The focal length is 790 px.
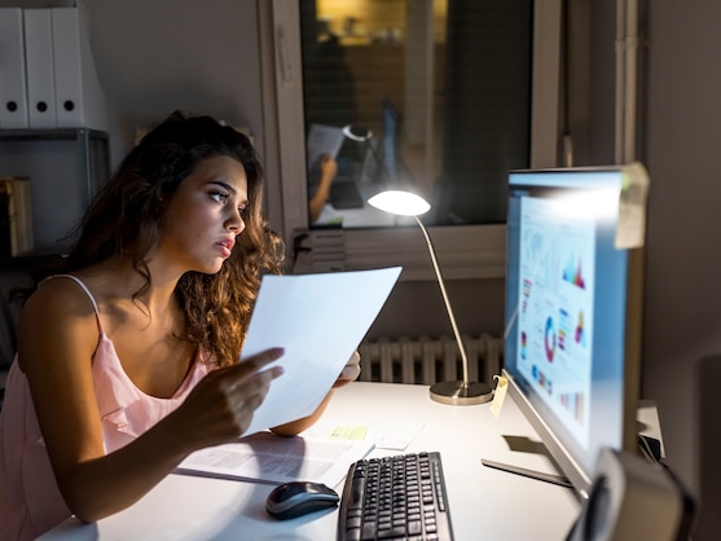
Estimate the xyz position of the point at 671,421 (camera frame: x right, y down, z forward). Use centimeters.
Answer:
(73, 35, 187)

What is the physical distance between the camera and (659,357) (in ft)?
6.51

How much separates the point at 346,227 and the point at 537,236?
1.55m

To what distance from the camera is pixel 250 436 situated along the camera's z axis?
1415mm

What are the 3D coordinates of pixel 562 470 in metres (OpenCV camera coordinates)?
(0.29, 0.29, 1.15)

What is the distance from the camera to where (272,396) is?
1.06m

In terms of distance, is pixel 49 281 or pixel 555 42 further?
pixel 555 42

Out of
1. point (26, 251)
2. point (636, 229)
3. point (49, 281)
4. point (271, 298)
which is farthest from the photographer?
point (26, 251)

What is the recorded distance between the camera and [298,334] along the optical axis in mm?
1041

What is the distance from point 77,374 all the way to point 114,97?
163cm

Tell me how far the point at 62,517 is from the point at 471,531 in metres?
0.68

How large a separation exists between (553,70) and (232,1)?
3.51ft

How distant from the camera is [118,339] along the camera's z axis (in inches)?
53.6

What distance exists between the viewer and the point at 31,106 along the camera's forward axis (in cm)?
233

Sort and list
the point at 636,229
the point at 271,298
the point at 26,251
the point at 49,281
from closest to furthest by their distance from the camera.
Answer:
the point at 636,229, the point at 271,298, the point at 49,281, the point at 26,251

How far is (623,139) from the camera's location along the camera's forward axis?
206 centimetres

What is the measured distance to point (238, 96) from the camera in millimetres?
2581

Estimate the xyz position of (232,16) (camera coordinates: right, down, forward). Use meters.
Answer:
(-0.42, -0.83, 2.56)

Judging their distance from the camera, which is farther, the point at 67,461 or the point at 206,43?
the point at 206,43

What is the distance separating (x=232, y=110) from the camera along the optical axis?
102 inches

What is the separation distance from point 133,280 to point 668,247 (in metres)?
1.25

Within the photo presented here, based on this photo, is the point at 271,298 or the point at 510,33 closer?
the point at 271,298

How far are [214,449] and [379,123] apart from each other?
1.56 meters
